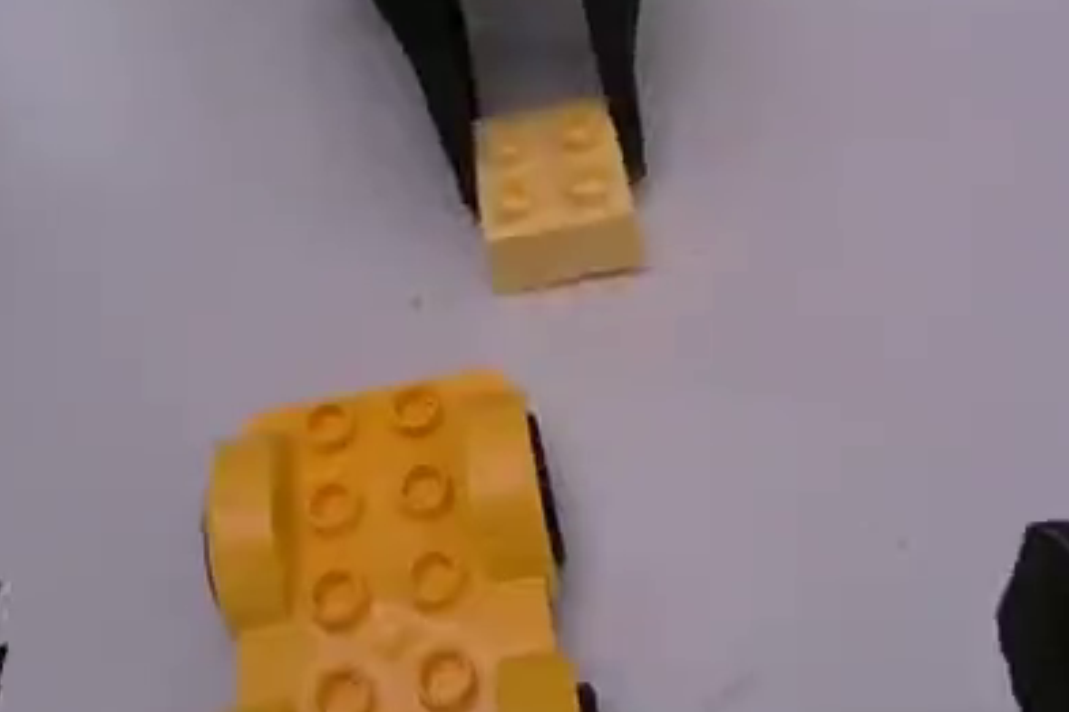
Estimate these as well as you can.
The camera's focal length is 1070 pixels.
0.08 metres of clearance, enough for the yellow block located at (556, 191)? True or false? True
